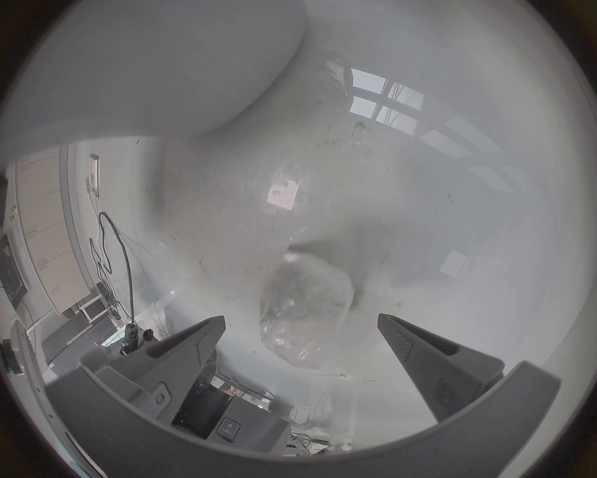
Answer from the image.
[request] Between the surface at column 320, row 245 and the surface at column 210, row 274, what's the distance?
A. 401 mm B. 131 mm C. 229 mm D. 702 mm
[reply] B.
[request] Out of the surface at column 271, row 362 and the surface at column 227, row 166, which is closer in?
A. the surface at column 227, row 166 B. the surface at column 271, row 362
[reply] A.
[request] Of the surface at column 210, row 274 and the surface at column 256, row 217, which has the smaller depth?
A. the surface at column 210, row 274 B. the surface at column 256, row 217
[reply] B.
[request] From where this photo was taken, how far away is the surface at column 320, row 245?
A. 180 mm B. 123 mm
[reply] B.
[request] what depth is the surface at column 270, row 285 at
A. 148 mm B. 19 mm C. 75 mm D. 38 mm
[reply] A.
[request] How much distance separates the camera from the surface at column 353, row 97?
A. 736 mm B. 354 mm C. 82 mm D. 170 mm
[reply] C.
[request] Straight-line distance, the surface at column 270, row 285 to the surface at column 227, row 166?
A. 362 mm B. 648 mm C. 113 mm D. 202 mm
[reply] C.
